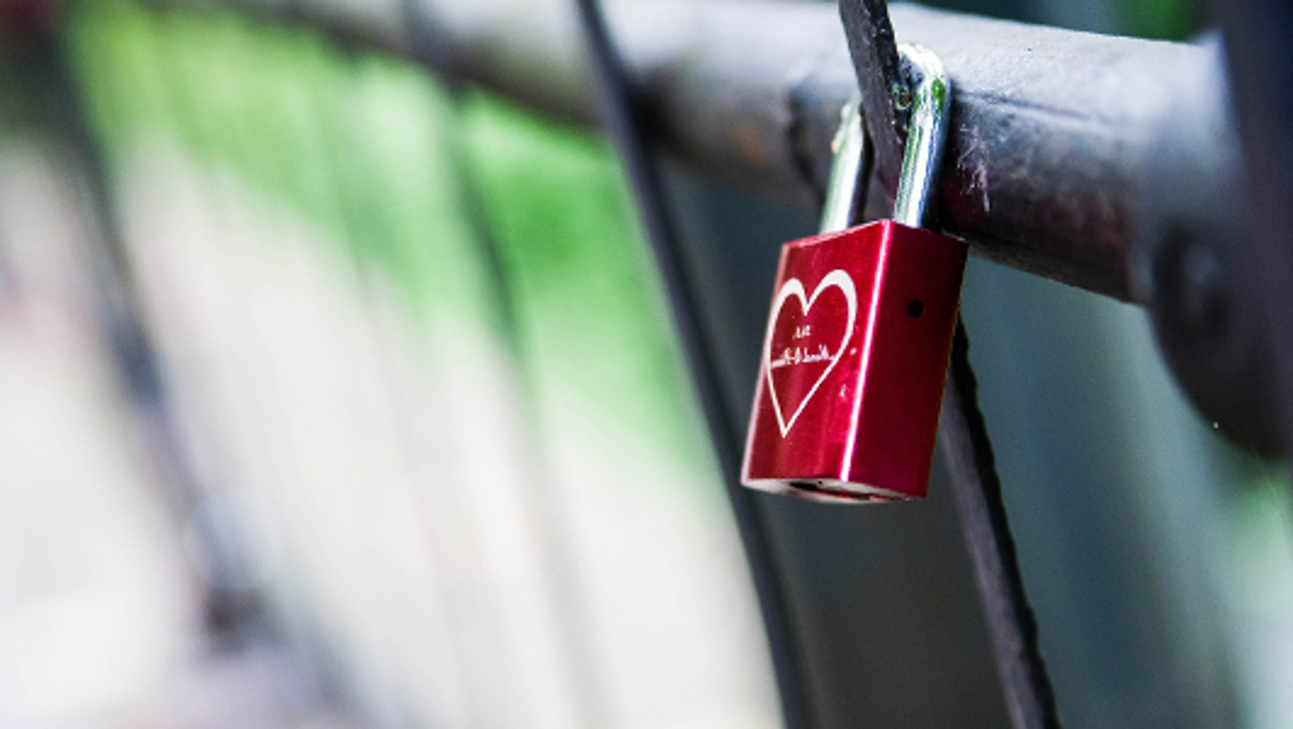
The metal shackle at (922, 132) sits 0.274 meters from the camera.
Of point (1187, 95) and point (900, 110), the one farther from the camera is point (900, 110).
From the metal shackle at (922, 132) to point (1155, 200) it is 0.052 meters.
